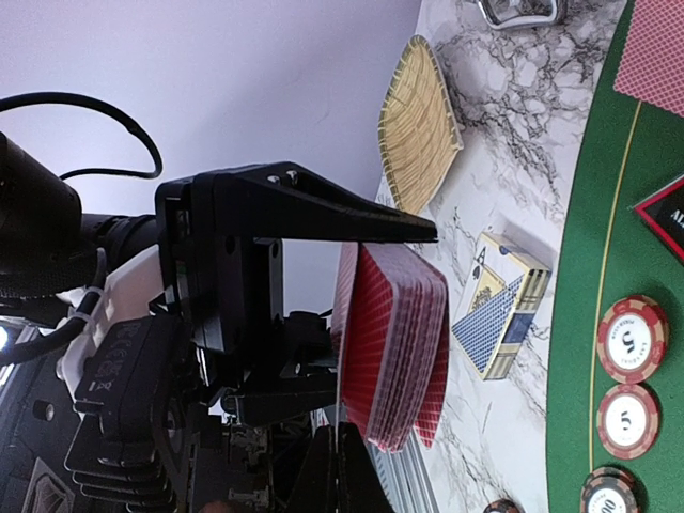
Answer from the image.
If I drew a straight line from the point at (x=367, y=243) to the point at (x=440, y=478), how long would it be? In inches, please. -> 11.5 inches
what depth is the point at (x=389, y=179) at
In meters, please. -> 0.440 meters
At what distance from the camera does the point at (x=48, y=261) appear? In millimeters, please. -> 128 millimeters
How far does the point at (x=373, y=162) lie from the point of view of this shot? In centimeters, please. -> 61.3 centimeters
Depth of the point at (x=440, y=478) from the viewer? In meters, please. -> 0.297 meters
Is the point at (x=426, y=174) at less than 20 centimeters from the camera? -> no
